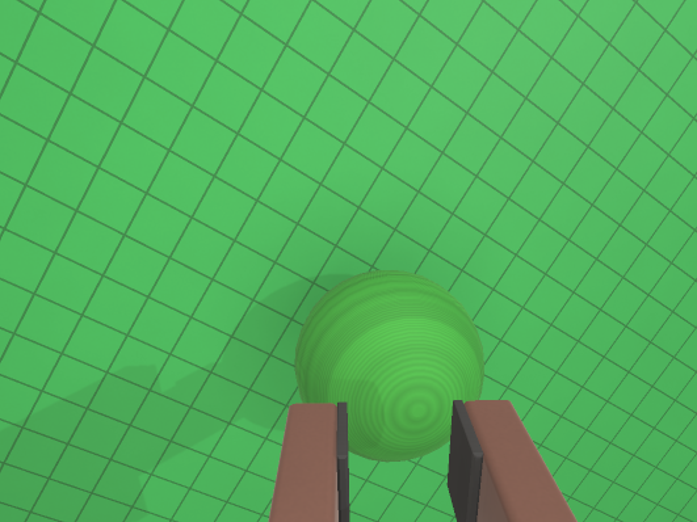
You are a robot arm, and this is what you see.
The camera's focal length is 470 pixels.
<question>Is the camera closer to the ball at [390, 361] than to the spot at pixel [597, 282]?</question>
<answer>yes</answer>
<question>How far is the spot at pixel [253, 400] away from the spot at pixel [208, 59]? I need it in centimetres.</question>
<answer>Looks like 12.2 cm.</answer>
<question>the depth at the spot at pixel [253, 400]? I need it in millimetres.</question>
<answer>The depth is 179 mm.</answer>
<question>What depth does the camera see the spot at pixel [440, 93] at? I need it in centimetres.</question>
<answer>The spot at pixel [440, 93] sits about 16.5 cm away.</answer>
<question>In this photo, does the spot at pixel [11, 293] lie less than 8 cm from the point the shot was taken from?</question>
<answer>no</answer>
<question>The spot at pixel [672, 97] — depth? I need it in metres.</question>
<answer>I'd estimate 0.182 m.</answer>
